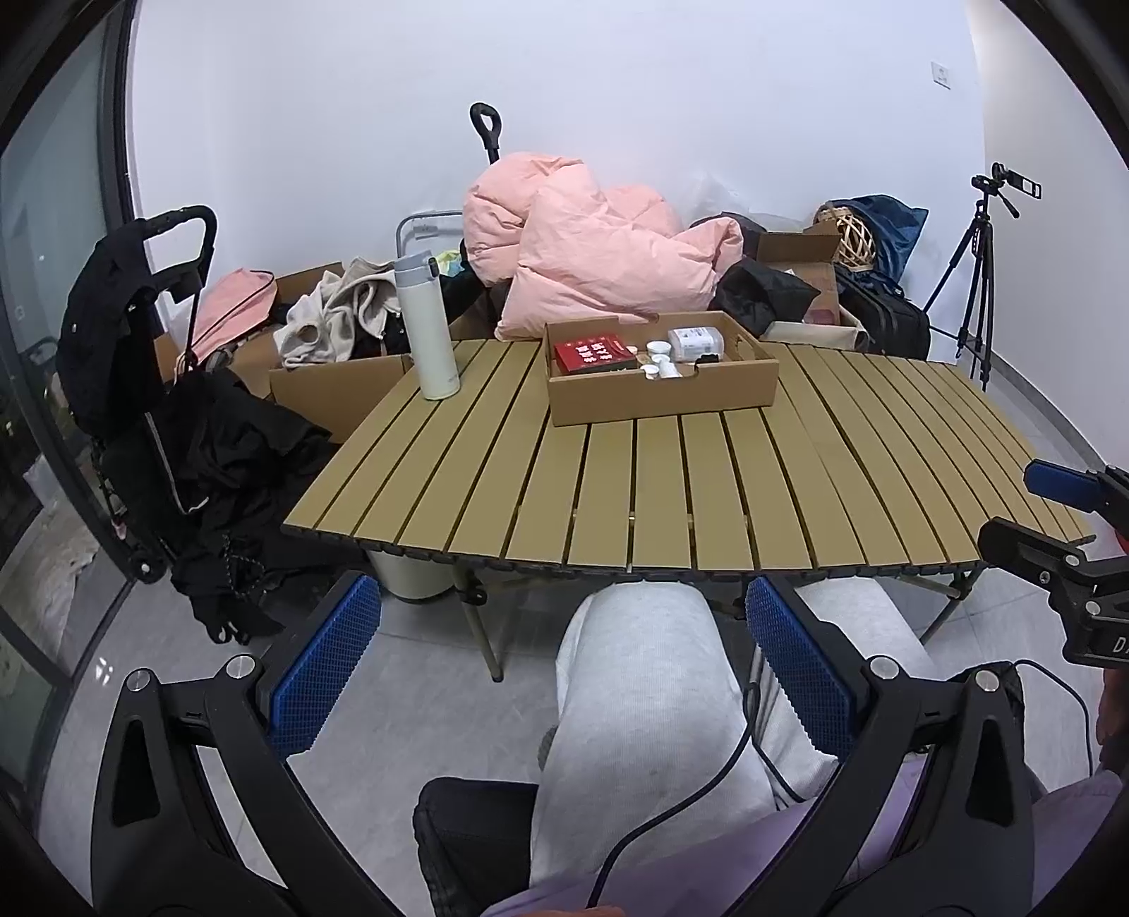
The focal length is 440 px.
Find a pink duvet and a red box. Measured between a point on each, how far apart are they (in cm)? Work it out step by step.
Pink duvet: at (593, 254), depth ~ 70.3 cm
Red box: at (590, 352), depth ~ 65.7 cm
Difference in the image plane ~ 18.9 cm
Depth difference = 70.3 - 65.7 = 4.6 cm
Distance = sqrt(difference in the image plane**2 + depth difference**2) = sqrt(18.9**2 + 4.6**2) = 19.5 cm
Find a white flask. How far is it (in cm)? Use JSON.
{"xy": [427, 317], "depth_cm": 57.7}
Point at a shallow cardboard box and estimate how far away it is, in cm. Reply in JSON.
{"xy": [663, 394], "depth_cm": 53.9}
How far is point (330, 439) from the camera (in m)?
0.899
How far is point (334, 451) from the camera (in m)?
0.834
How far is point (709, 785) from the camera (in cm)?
19.7
